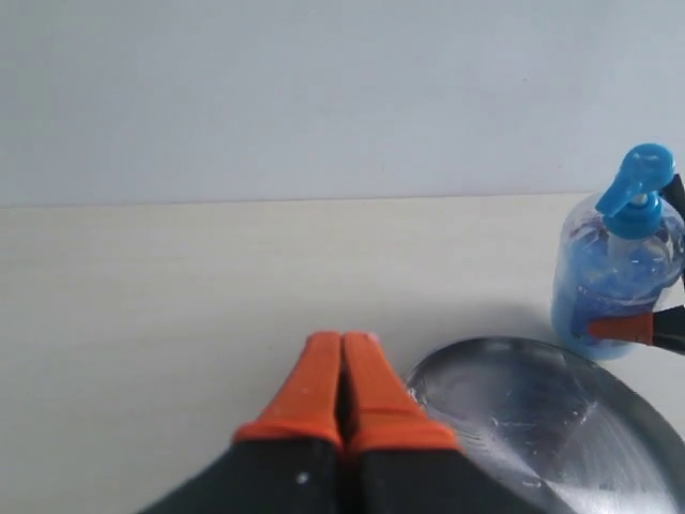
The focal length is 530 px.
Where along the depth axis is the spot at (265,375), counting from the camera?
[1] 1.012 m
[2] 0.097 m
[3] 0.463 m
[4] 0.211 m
[3]
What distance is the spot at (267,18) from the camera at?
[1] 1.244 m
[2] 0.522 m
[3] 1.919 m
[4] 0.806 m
[2]
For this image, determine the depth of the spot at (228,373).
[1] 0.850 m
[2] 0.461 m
[2]
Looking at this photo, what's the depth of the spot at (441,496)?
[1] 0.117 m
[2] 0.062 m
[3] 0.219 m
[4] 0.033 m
[2]
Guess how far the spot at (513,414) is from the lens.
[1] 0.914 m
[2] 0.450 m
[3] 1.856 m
[2]
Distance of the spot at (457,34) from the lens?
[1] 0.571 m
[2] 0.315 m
[1]
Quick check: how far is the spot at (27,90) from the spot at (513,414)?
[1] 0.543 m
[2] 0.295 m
[1]
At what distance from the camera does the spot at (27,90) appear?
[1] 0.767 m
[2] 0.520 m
[2]
